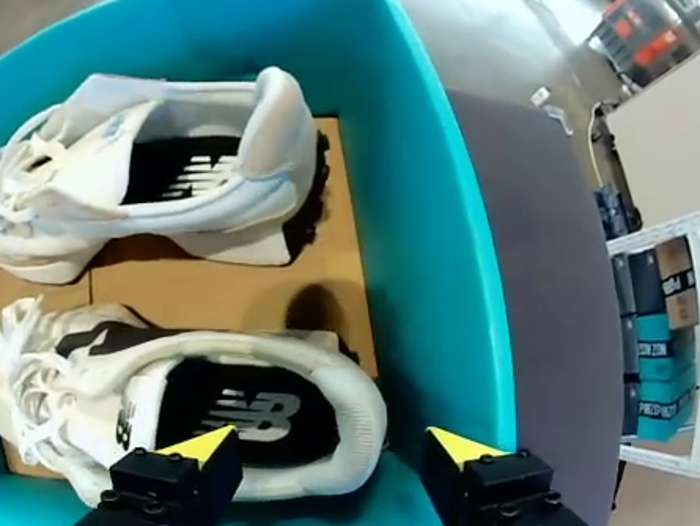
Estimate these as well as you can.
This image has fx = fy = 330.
**Question:** Estimate the distance from the camera to the point at column 450, row 76.
**Answer:** 1.387 meters

**Question:** What depth would a depth sensor at the camera report for the point at column 117, row 465?
**Answer:** 0.057 meters

**Question:** Please report how much more distance separates the camera from the point at column 496, row 63 than from the point at column 596, row 413.
**Answer:** 1.250 meters

**Question:** What's the length of the vector from the point at column 496, row 63 to the point at column 596, row 413?
**Answer:** 1.897 meters

**Question:** For the point at column 269, row 433 and the point at column 401, row 430, which is farther from the camera?
**Answer:** the point at column 401, row 430

